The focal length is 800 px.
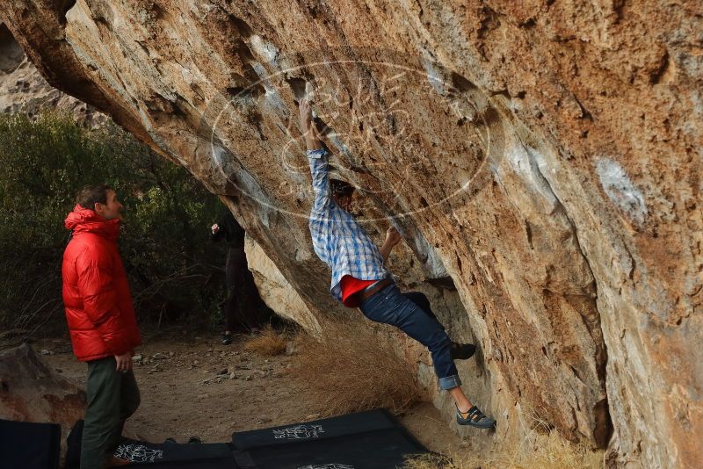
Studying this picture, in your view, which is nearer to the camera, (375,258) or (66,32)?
(375,258)

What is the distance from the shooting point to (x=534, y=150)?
2992 mm

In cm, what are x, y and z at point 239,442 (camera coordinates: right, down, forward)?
(-76, 142, 545)

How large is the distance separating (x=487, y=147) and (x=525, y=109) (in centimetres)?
54

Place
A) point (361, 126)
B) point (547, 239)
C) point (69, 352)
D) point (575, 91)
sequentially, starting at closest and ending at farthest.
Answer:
point (575, 91)
point (547, 239)
point (361, 126)
point (69, 352)

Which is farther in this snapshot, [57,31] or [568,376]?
[57,31]

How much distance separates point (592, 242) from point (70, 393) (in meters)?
3.92

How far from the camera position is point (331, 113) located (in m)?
4.18

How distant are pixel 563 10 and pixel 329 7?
1.37 meters

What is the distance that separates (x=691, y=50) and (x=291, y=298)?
6.64 metres

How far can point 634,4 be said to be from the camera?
2.11 meters

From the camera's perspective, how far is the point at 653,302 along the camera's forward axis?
2.60 metres

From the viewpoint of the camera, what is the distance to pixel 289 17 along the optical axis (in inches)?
148

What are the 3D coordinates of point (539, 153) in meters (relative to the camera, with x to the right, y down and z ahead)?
(0.70, -0.30, 2.97)

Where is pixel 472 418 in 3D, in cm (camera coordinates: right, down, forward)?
(66, 101, 439)

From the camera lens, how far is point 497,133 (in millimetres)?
3148

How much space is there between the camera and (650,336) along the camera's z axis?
266 centimetres

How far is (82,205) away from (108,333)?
0.74 meters

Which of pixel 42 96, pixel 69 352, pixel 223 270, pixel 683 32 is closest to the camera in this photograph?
pixel 683 32

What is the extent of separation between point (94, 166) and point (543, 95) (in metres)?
8.93

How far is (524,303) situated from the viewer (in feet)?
11.9

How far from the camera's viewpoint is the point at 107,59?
6.09 m
